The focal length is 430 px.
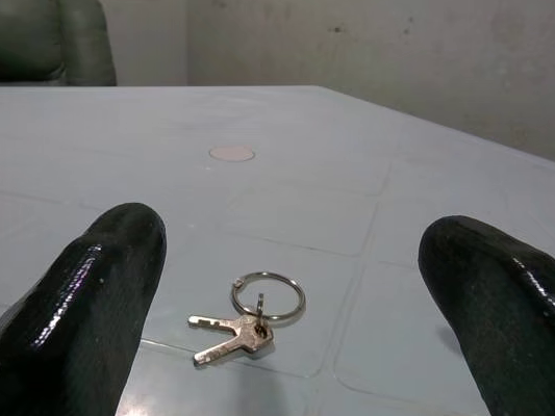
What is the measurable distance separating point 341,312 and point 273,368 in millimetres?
59

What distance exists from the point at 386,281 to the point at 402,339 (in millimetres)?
54

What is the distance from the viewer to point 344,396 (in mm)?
195

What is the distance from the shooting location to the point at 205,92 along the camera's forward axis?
77.6 cm

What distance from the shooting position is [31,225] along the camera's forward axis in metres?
0.30

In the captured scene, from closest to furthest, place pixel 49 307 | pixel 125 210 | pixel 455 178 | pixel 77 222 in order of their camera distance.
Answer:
pixel 49 307, pixel 125 210, pixel 77 222, pixel 455 178

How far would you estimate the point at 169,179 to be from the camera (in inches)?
15.60

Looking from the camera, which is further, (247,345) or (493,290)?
(247,345)

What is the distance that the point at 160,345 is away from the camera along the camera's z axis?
209 mm

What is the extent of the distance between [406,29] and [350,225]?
69.0 centimetres

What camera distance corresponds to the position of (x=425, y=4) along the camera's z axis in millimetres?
842

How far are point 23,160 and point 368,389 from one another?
38.2 cm

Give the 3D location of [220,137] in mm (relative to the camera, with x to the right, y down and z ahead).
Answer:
(-73, -90, 531)

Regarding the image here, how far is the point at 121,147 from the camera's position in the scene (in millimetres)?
465

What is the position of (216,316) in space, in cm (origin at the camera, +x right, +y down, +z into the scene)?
(-3.4, 5.9, 23.2)

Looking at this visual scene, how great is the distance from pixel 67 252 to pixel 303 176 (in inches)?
14.63

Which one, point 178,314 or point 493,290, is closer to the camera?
point 493,290

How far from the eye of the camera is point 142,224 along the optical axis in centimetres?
9.1

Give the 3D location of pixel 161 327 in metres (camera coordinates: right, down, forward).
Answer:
(-0.061, 0.062, 0.221)

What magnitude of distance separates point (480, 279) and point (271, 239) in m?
0.24

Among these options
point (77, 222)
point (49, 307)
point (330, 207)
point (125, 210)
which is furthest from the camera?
point (330, 207)

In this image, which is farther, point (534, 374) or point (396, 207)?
point (396, 207)

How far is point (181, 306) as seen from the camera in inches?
9.32
